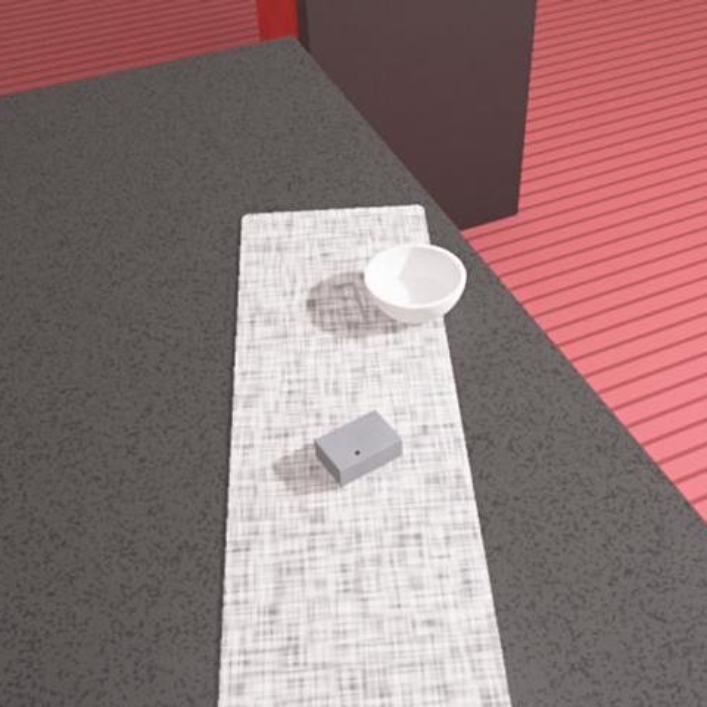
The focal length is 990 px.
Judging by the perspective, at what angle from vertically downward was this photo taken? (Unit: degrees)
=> 46°
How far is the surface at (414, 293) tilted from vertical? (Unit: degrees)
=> 90°
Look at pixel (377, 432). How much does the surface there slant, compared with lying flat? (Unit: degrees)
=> 0°
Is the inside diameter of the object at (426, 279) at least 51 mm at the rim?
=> yes
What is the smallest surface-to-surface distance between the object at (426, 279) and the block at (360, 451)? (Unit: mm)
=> 136 mm
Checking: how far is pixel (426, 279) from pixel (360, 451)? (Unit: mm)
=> 279 mm
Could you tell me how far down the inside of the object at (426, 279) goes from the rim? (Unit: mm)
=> 33 mm
